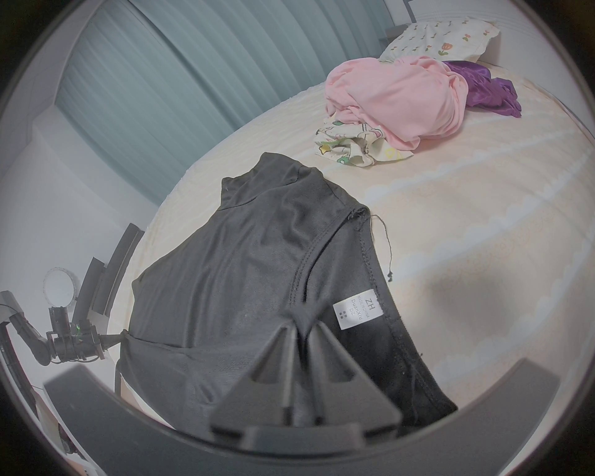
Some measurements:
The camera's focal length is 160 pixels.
> please estimate depth for the point at x=277, y=196
No need to be exact.
In this image, the depth of the point at x=277, y=196 is roughly 20 centimetres.
> Taking the point at x=360, y=110 as the reference, how far behind it is the point at x=263, y=104 in depth? No need to be exact.
Relative to the camera, the point at x=263, y=104 is deeper than the point at x=360, y=110 by 90 centimetres.
> How far would I have to move to get from the point at x=277, y=196 to the point at x=360, y=110 in a straight line? No need to be exact.
The actual distance between the point at x=277, y=196 and the point at x=360, y=110 is close to 16 centimetres.
> What distance is the point at x=183, y=173 from the camera at? No need to be exact.
From the viewpoint of this photo, the point at x=183, y=173 is 158 centimetres away.
> what is distance between the point at x=281, y=177 and the point at x=287, y=151
No need to be exact.
The point at x=287, y=151 lies at a distance from the point at x=281, y=177 of about 10 centimetres.
